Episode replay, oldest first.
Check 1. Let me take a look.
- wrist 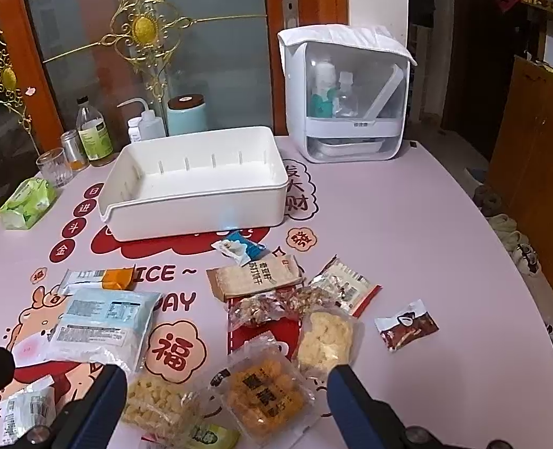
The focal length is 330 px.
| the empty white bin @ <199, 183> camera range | 648mm |
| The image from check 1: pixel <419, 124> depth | 2954mm |
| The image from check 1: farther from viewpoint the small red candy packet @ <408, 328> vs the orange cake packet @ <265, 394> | The small red candy packet |
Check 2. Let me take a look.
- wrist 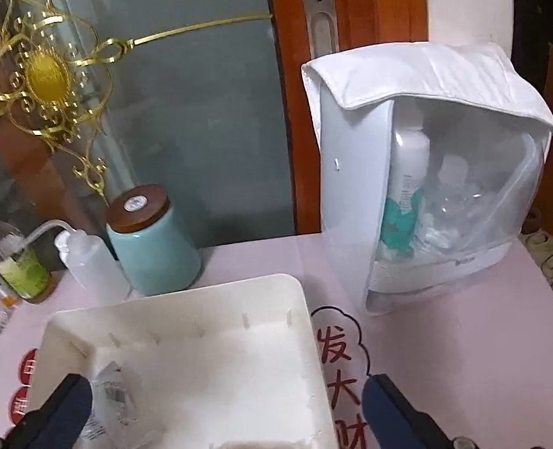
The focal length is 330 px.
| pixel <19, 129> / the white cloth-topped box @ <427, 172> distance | 518mm |
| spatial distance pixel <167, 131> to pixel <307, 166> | 198mm |
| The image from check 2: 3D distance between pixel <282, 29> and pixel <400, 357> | 405mm |
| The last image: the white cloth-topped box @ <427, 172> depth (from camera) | 291mm |
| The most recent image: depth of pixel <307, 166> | 455mm |
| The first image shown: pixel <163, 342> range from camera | 365mm |
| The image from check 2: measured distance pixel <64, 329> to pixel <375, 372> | 385mm |
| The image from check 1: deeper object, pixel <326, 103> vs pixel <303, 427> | Pixel <326, 103> |
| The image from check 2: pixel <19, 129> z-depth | 345mm |
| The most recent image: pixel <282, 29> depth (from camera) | 333mm |
